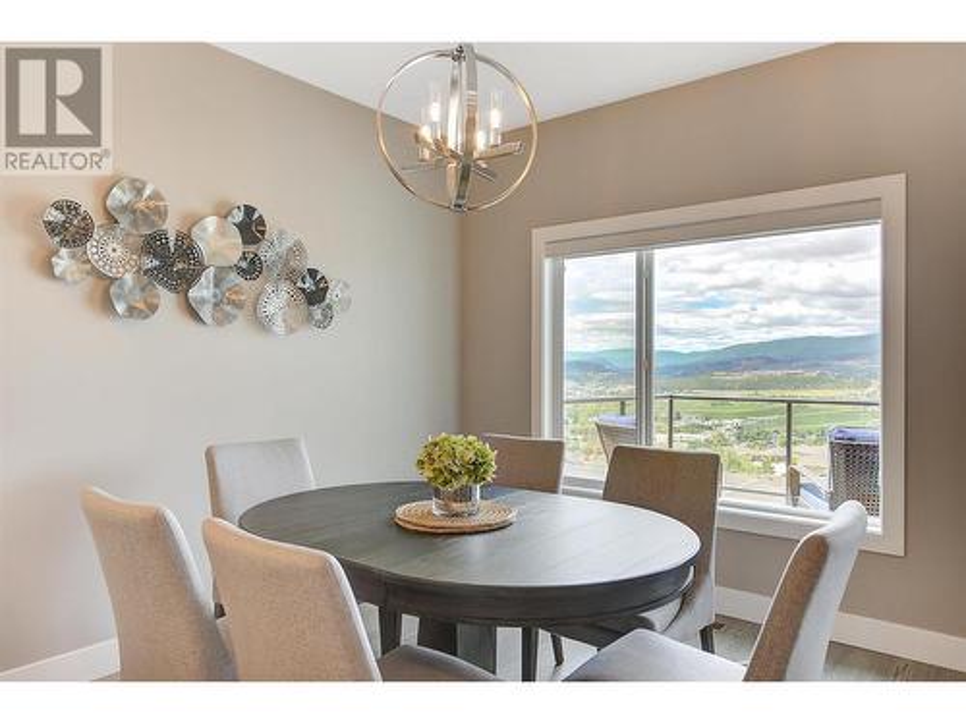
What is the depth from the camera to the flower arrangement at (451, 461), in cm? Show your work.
Edge pixels: (416, 461), (495, 461)
Real size across the line of sight: about 24.2 cm
Size in pixels = 495 - 416 = 79 px
Focal length: about 660 px
Distance = focal length * real size / size in pixels = 660 * 24.2 / 79 = 202.2 cm
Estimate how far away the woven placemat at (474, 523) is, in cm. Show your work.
Edge pixels: (392, 516), (516, 517)
Real size across the line of sight: about 36.7 cm
Size in pixels = sqrt((516 - 392)^2 + (517 - 516)^2) = 124 px
Distance = focal length * real size / size in pixels = 660 * 36.7 / 124 = 195.3 cm
